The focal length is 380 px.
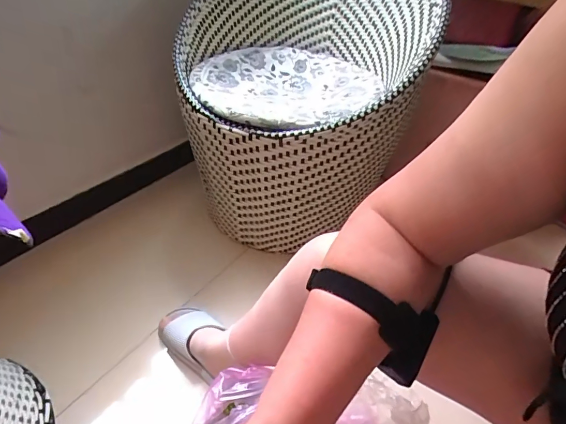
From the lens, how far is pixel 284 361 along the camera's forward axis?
299 millimetres

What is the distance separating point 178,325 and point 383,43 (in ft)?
2.705

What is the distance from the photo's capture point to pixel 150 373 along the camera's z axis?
149.5cm

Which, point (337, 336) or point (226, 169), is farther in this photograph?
point (226, 169)

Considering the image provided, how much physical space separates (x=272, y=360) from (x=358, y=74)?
0.728 metres

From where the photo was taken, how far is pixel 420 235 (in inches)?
12.17

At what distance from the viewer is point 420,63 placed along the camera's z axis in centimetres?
74.8

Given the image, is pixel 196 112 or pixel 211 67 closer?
pixel 196 112

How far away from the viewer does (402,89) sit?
2.421 feet

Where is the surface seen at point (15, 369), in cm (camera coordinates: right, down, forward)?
(-46.8, 27.6, 67.0)

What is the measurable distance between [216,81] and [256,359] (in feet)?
2.086

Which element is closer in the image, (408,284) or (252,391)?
(408,284)

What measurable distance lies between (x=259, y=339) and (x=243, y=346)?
53 mm

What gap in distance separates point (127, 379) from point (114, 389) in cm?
5.2

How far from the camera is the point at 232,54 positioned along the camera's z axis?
3.357 ft

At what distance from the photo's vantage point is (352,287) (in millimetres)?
316

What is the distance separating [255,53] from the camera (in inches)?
41.17

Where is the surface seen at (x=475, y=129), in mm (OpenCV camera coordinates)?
(134, -58, 268)

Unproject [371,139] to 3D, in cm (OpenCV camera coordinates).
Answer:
(18.3, -15.0, 79.6)

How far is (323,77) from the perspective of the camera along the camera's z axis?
1.034 metres

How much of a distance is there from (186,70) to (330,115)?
390 mm

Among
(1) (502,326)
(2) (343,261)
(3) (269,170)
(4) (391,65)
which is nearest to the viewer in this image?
(2) (343,261)

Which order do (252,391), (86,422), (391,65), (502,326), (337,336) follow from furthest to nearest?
(86,422) > (391,65) > (252,391) > (502,326) > (337,336)
